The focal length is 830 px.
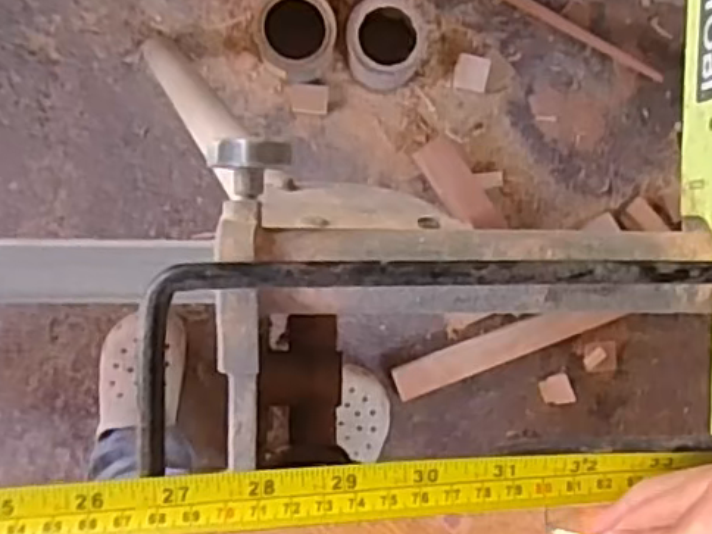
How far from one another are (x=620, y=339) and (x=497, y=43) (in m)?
0.470

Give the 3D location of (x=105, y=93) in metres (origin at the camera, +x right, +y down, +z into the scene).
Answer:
(-0.332, -0.231, 1.157)

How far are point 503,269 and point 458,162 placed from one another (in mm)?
881

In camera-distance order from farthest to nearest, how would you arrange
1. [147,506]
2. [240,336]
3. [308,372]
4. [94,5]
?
[94,5] > [308,372] > [240,336] > [147,506]

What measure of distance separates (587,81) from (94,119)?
69.1cm

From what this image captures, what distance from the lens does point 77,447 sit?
1.199 meters

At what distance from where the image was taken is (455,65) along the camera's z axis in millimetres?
1171

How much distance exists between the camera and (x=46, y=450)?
119.3cm

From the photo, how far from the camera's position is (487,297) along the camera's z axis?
0.415 metres

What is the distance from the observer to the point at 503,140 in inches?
47.15

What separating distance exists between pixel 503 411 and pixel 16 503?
103.8cm

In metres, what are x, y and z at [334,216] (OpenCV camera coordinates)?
(-0.011, -0.030, 0.503)

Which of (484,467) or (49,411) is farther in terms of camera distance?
(49,411)

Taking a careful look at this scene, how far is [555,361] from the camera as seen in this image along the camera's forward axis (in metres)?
1.222

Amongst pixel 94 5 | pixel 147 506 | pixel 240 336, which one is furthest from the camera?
pixel 94 5

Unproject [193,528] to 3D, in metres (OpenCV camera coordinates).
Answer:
(-0.048, 0.079, 0.250)

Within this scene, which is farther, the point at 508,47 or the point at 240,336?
the point at 508,47

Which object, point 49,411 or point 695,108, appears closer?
point 695,108

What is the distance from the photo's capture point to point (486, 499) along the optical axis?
0.255 meters

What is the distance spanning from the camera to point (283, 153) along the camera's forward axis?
40.5 cm

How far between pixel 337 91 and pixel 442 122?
0.154 metres

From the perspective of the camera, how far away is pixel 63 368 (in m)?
1.184

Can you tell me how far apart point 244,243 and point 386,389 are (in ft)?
2.706
